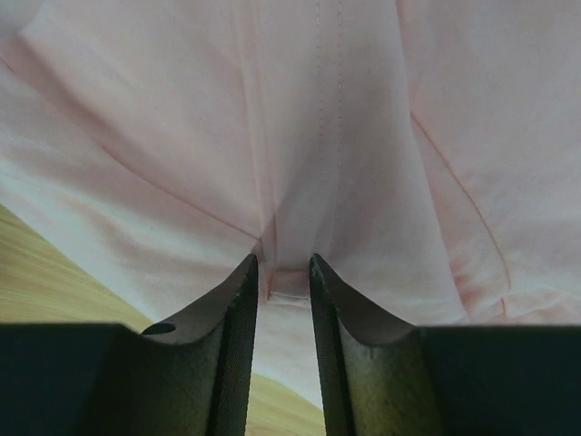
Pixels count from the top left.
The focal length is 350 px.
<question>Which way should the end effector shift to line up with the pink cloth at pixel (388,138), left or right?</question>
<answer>right</answer>
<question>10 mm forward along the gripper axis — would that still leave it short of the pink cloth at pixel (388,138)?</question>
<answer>yes</answer>
